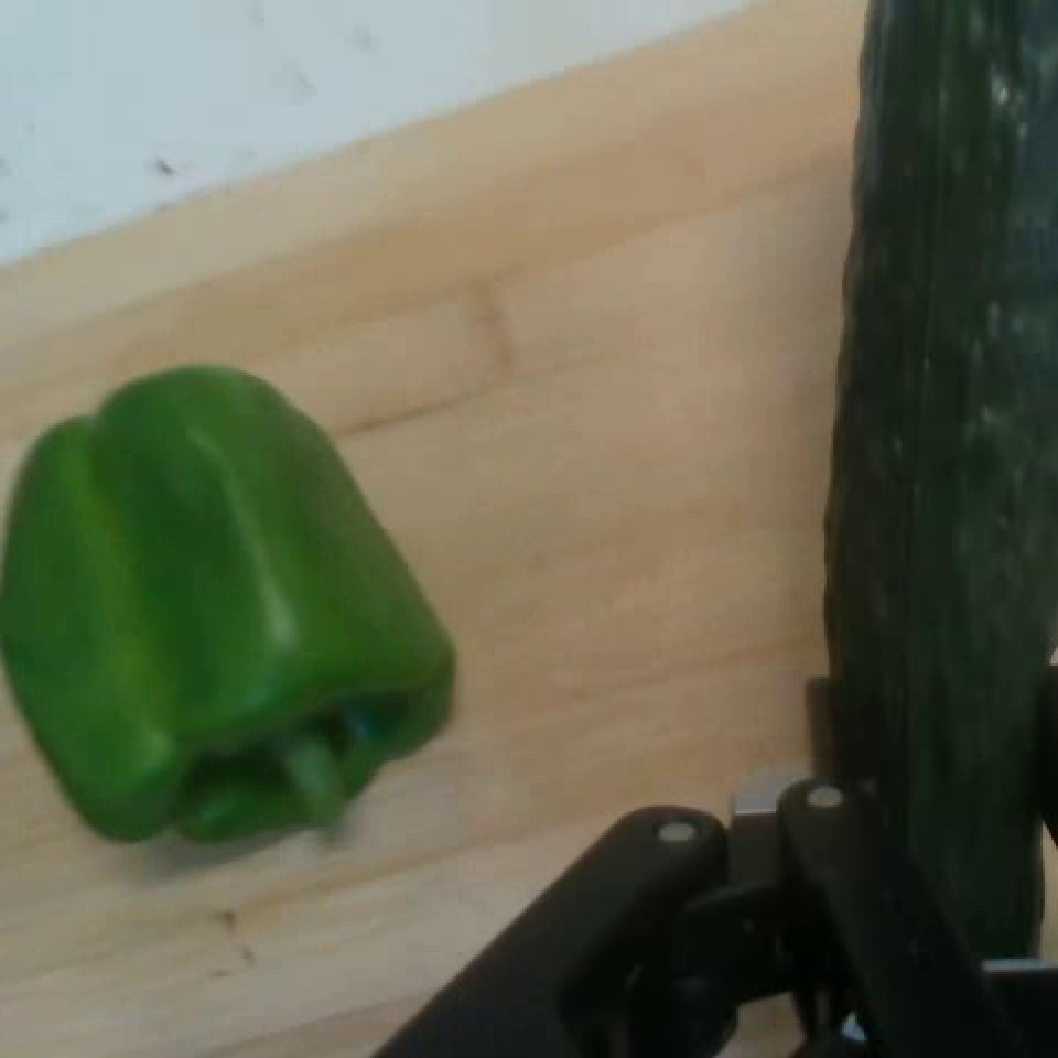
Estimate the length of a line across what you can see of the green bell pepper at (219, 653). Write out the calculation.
Physical span ≈ 9.0 cm
Edges: (79, 416), (323, 827)
Apparent span = √((323 - 79)² + (827 - 416)²) = 478 px
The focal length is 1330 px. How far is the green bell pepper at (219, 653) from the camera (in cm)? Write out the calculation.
Distance from the camera = focal length × physical span / apparent span = 1330 × 9.0 / 478 = 25.0 cm
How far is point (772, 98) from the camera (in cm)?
29.5
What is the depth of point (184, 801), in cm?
24.7
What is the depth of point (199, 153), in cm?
32.9
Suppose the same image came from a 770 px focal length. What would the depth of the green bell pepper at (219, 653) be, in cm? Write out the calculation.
Distance from the camera = focal length × physical span / apparent span = 770 × 9.0 / 478 = 14.5 cm
